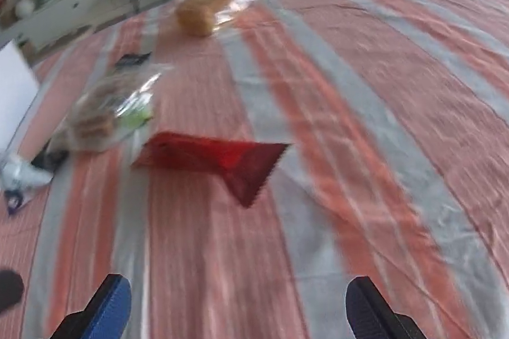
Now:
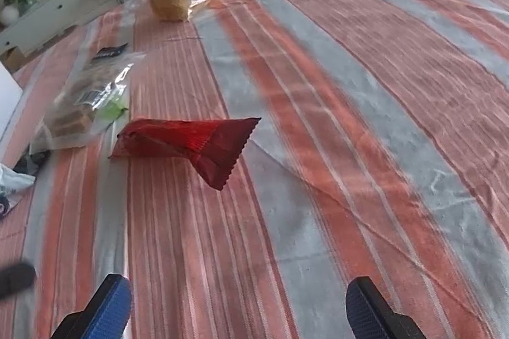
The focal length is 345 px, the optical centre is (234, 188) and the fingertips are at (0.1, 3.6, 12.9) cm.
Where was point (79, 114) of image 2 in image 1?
[103, 118]
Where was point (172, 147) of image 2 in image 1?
[204, 163]
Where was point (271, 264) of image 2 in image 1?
[290, 281]
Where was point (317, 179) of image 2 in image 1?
[336, 205]
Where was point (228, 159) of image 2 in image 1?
[257, 180]
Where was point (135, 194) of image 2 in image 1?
[157, 203]
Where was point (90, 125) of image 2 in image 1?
[114, 131]
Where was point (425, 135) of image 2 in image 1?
[437, 172]
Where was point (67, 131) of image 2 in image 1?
[90, 134]
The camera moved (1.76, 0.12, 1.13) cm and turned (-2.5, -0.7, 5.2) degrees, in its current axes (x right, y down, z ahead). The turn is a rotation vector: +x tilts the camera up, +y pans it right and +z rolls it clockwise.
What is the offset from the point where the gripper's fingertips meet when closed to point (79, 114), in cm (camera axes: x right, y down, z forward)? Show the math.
In image 1: (103, 118)
Lens distortion: too large to triangulate
Estimated depth ≈ 28.1 cm
Right of the camera ≈ -13.8 cm
Down from the camera ≈ -6.6 cm
Offset = (right, down, depth) - fingertips = (-13.8, -6.6, 28.1) - (0.1, 3.6, 12.9) = (-13.9, -10.2, 15.2) cm
If I closed now, would that point be between the fingertips? no
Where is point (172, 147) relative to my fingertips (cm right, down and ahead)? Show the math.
In image 1: (204, 163)
Lens distortion: small
Corrected for the turn = (204, 163) rotated by (2.5, 0.7, -5.2) degrees = (205, 151)
Shift in x = 205 - 172 = 33 px
Pixels from centre = 205 - 234 = -29 px
Depth = (focal length * move right - pixels from centre * move ahead) / shift = (345 * 1.76 - (-29) * 1.13) / 33 = (607.2 - (-32.77)) / 33 = 639.97 / 33 = 19.4 cm
Right of the camera = (x - centre x) * depth / focal length = (172 - 234) * 19.4 / 345 = -3.5 cm
Down from the camera = (y - centre y) * depth / focal length = (147 - 188) * 19.4 / 345 = -2.3 cm
Offset = (right, down, depth) - fingertips = (-3.5, -2.3, 19.4) - (0.1, 3.6, 12.9) = (-3.6, -5.9, 6.5) cm
If I closed now, would that point be between the fingertips? no
